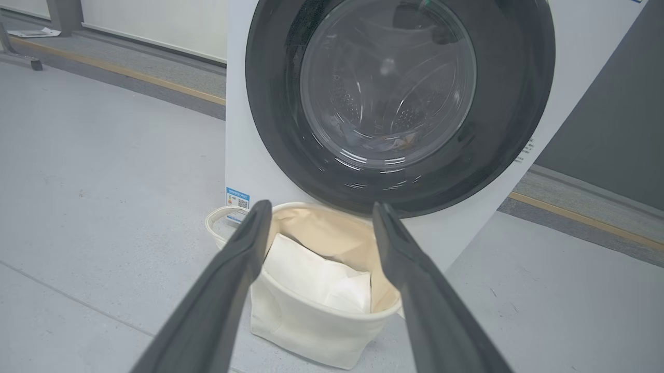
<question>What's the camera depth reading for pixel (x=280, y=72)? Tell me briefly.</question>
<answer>About 0.443 m from the camera.</answer>
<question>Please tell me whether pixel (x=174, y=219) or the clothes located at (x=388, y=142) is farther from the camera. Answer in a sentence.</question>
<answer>It's pixel (x=174, y=219).</answer>
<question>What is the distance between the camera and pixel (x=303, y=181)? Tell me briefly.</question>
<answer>0.523 m.</answer>
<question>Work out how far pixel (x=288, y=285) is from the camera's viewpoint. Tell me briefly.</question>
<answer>Approximately 0.516 m.</answer>
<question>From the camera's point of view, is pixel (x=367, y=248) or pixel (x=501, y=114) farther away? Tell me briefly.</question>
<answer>Farther: pixel (x=367, y=248)</answer>
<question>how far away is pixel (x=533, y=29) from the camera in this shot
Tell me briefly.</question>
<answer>Roughly 0.312 m.</answer>
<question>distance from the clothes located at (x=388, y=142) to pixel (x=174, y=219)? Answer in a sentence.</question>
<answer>They're about 0.618 m apart.</answer>
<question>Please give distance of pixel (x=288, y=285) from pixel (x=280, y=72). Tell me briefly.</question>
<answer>~0.409 m</answer>
